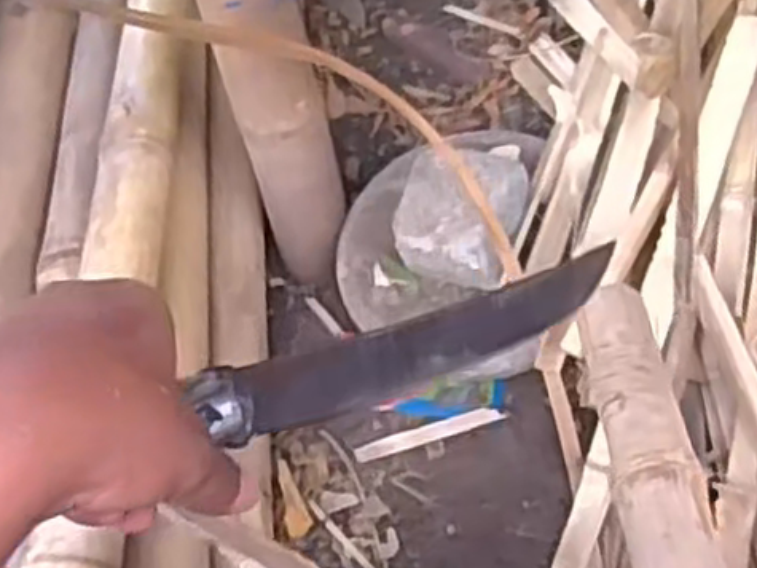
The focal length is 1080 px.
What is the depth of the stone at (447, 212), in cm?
96.4
